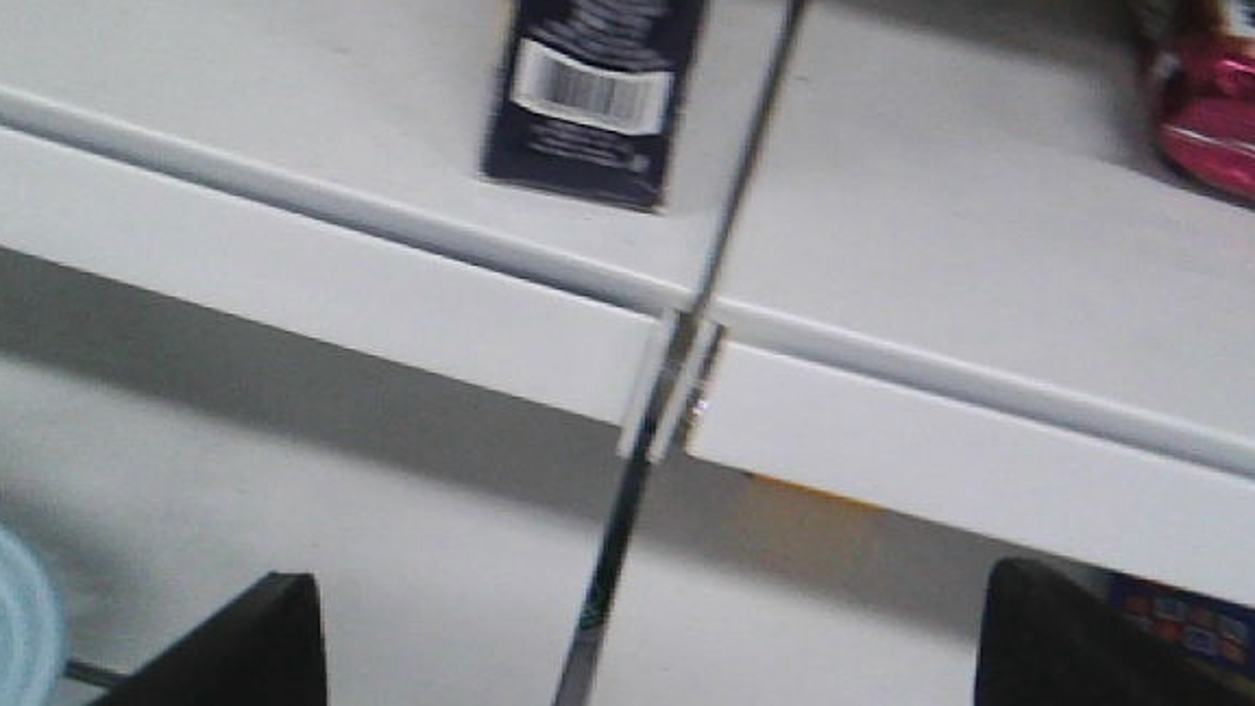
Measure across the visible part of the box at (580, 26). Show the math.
True size: about 3.6 cm
Endpoints: (514, 12), (692, 52)
Size in the image = sqrt((692 - 514)^2 + (52 - 12)^2) = 182 px
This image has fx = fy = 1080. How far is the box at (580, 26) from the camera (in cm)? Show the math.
Distance from the camera = focal length * true size / size in the image = 1080 * 3.6 / 182 = 21.4 cm
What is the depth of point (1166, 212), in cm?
27.9
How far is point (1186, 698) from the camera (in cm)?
8.9
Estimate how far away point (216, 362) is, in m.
0.576
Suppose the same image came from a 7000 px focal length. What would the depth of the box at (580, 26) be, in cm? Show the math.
Distance from the camera = focal length * true size / size in the image = 7000 * 3.6 / 182 = 138.5 cm
